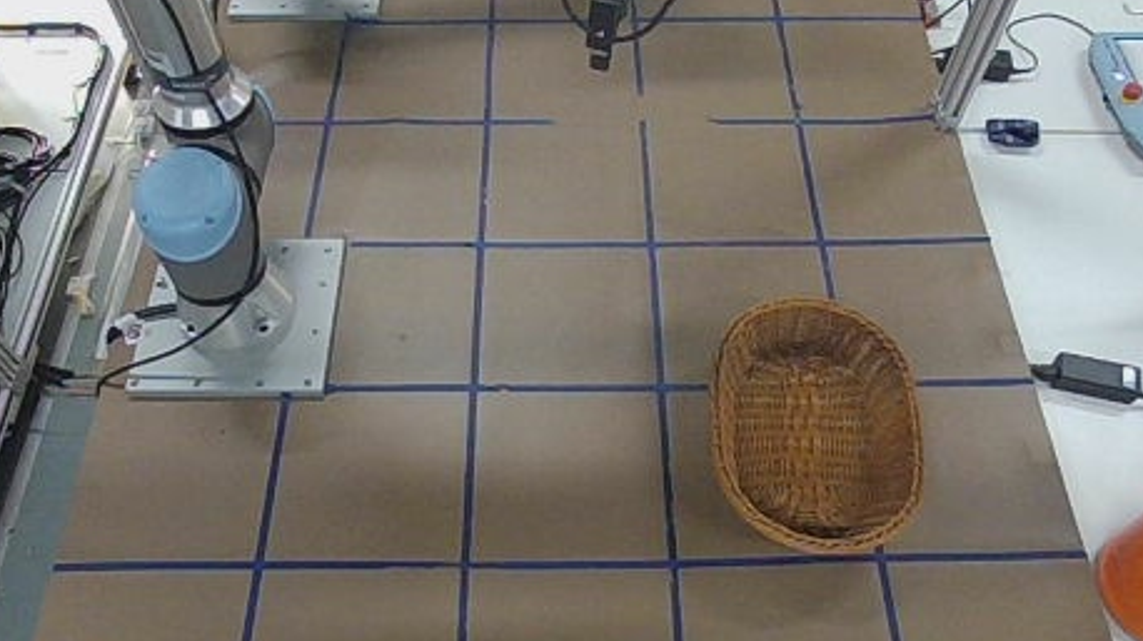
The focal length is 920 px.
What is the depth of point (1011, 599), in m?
1.034
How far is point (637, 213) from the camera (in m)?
1.334
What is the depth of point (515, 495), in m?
1.110
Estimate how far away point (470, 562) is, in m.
1.063
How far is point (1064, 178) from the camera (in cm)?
146.1
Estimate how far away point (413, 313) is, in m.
1.249
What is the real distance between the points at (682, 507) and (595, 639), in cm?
19.2
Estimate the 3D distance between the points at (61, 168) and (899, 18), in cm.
196.2
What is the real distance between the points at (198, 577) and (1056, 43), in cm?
164.7
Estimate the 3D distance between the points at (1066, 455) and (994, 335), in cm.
18.5
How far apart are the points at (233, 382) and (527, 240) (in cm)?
44.4
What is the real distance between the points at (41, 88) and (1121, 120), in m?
2.503
